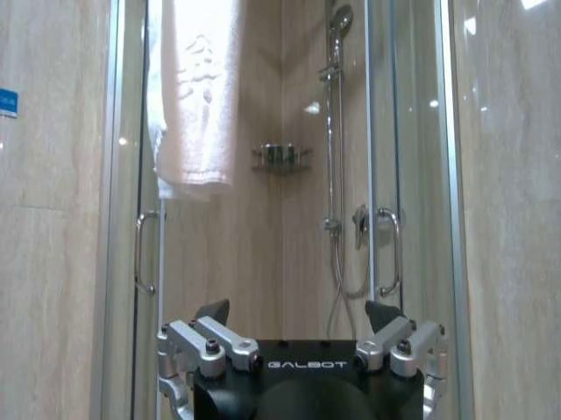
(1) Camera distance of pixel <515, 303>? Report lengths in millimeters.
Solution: approx. 804 millimeters
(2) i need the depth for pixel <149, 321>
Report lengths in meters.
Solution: approx. 0.705 meters
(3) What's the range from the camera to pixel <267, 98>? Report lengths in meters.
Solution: approx. 1.535 meters
